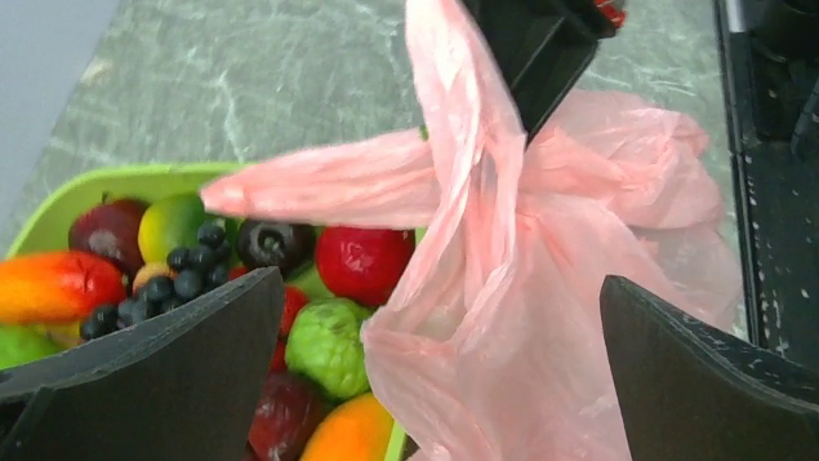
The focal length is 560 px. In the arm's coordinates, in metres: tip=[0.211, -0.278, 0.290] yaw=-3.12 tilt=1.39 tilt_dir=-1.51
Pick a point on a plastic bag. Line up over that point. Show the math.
Plastic bag: pixel (499, 296)
Going straight down, the gripper lands at: (480, 345)
Offset right in the image ≈ 0.008 m
Offset up in the image ≈ 0.016 m
Image right, in the arm's axes = (cos(yaw), sin(yaw)) = (cos(-3.12), sin(-3.12)) = (-1.000, -0.022)
Image up, in the arm's axes = (-sin(yaw), cos(yaw)) = (0.022, -1.000)
Move = offset right × image right + offset up × image up = 0.008 × (-1.000, -0.022) + 0.016 × (0.022, -1.000) = (-0.008, -0.016) m
Goal = tip + move = (0.211, -0.278) + (-0.008, -0.016) = (0.203, -0.294) m
Distance to move = √((-0.008)² + (-0.016)²) = 0.018 m
Already lined up (within 0.02 m)? 0.018 < 0.02, so yes
